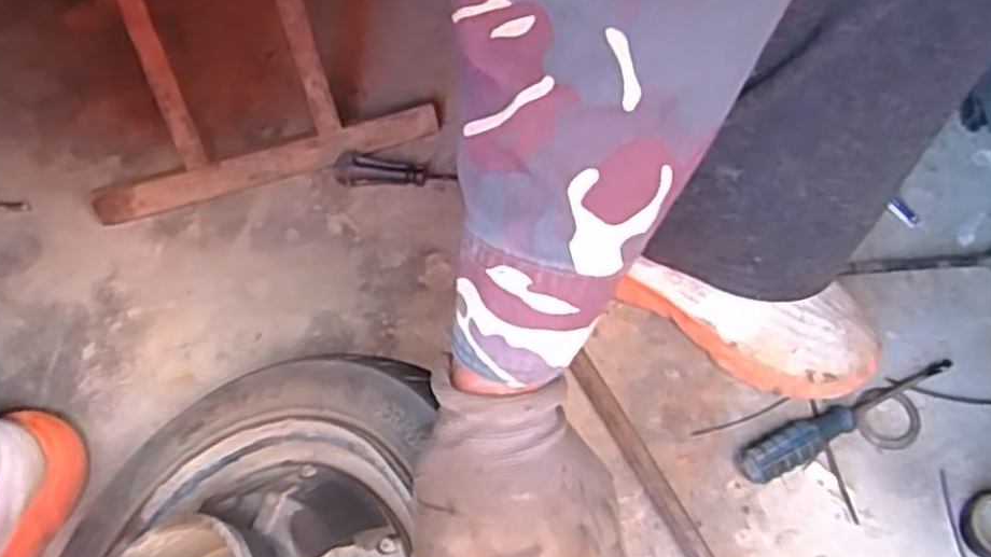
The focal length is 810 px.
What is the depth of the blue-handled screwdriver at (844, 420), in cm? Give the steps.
Edges: (739, 472), (952, 365)
True span across the view ≈ 18.0 cm
Span in pixels = √((952 - 739)² + (472 - 365)²) = 238 px
Depth = focal length × true span / span in pixels = 810 × 18.0 / 238 = 61.3 cm
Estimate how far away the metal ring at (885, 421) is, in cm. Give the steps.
Edges: (857, 421), (921, 421)
True span across the view ≈ 4.9 cm
Span in pixels = 921 - 857 = 64 px
Depth = focal length × true span / span in pixels = 810 × 4.9 / 64 = 62.0 cm
